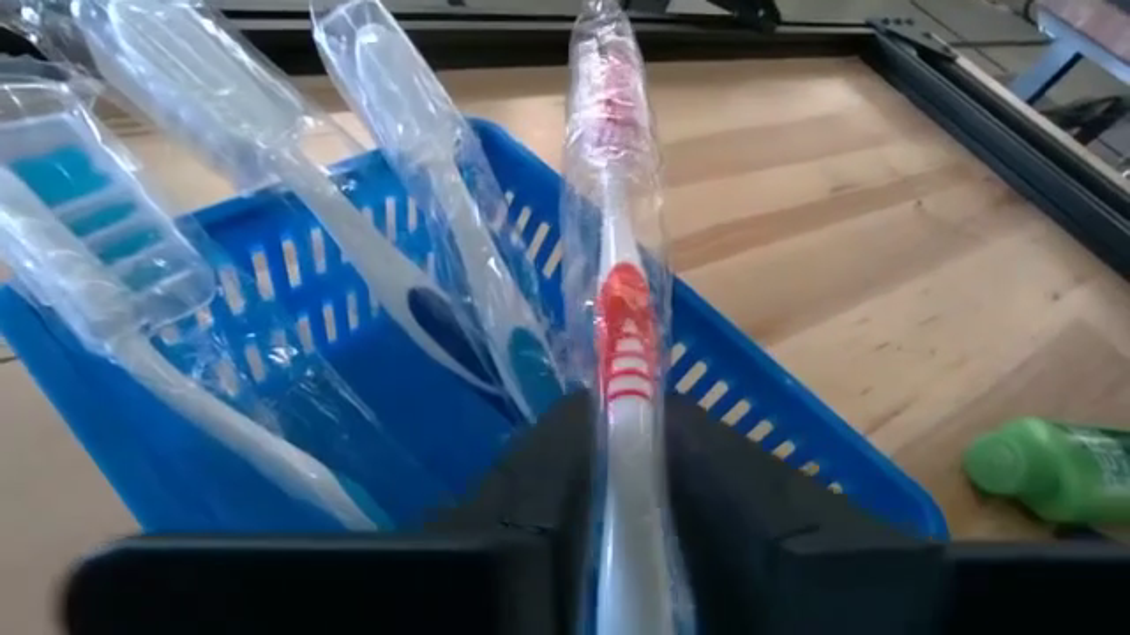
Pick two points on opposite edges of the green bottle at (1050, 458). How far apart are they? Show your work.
Real span ≈ 3.6 cm
Endpoints: (1042, 517), (1056, 423)
Span in the image = sqrt((1056 - 1042)^2 + (517 - 423)^2) = 95 px
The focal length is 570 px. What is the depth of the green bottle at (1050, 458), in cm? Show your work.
Depth = focal length * real span / span in the image = 570 * 3.6 / 95 = 21.6 cm
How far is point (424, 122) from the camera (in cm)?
13.3
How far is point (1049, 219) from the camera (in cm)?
39.9
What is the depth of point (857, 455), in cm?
13.3
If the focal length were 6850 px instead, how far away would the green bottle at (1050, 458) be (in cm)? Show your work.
Depth = focal length * real span / span in the image = 6850 * 3.6 / 95 = 259.6 cm
